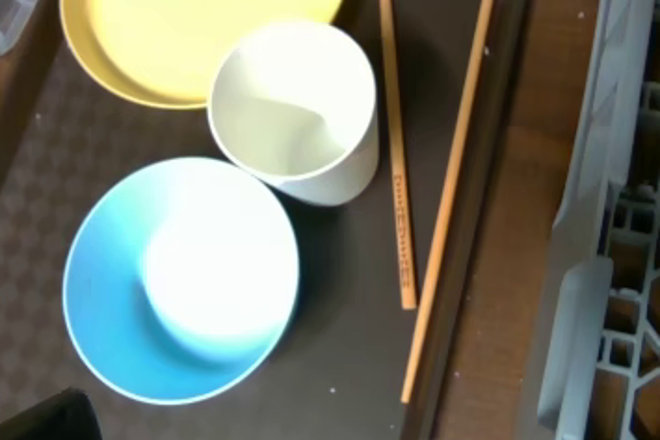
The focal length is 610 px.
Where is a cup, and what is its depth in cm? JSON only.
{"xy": [290, 104], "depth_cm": 32.9}
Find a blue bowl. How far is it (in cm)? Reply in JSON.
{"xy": [162, 349], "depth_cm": 32.2}
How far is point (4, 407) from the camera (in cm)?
33.4
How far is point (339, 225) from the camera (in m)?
0.335
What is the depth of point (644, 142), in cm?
31.4
